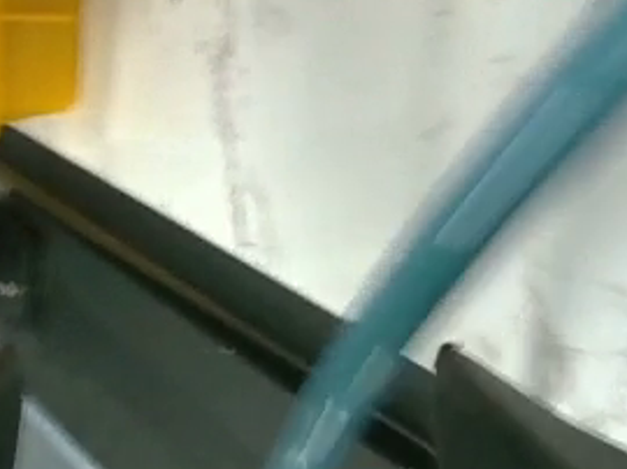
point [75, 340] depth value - 478 mm
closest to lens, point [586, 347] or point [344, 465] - point [586, 347]
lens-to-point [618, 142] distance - 253 mm
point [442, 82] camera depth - 292 mm
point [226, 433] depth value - 391 mm
